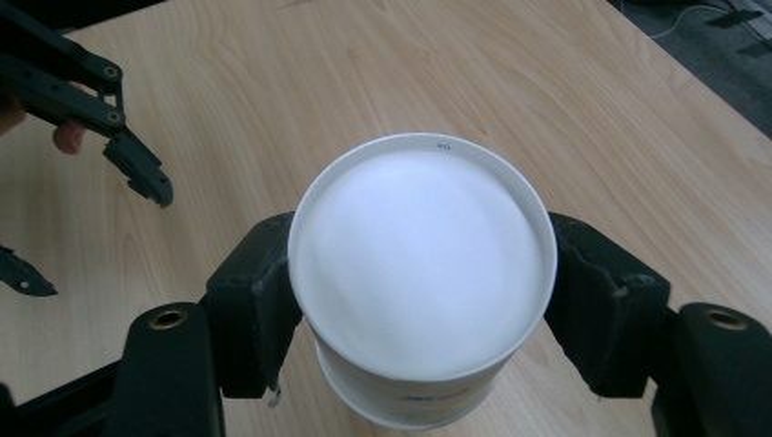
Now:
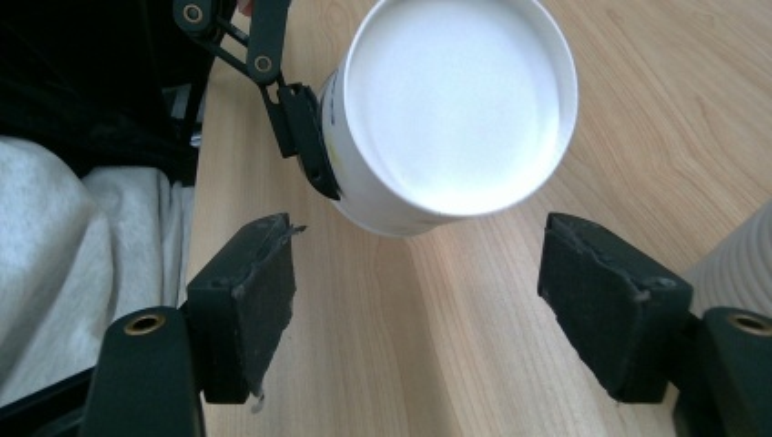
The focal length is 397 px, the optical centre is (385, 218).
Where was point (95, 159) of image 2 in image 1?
out of view
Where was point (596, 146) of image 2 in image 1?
hidden
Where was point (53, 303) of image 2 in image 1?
out of view
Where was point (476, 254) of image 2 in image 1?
hidden
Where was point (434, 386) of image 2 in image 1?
out of view
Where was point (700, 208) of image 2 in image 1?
hidden
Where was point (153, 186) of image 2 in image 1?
out of view
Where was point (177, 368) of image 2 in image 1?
on the gripper
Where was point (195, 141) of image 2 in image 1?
out of view
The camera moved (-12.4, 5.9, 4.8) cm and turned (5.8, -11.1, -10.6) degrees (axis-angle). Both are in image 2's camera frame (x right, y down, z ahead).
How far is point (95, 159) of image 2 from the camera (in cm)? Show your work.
In image 1: out of view, so can't triangulate
Depth: about 29.9 cm
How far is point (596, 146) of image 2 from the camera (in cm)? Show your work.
In image 1: hidden, so can't triangulate
Depth: about 25.4 cm
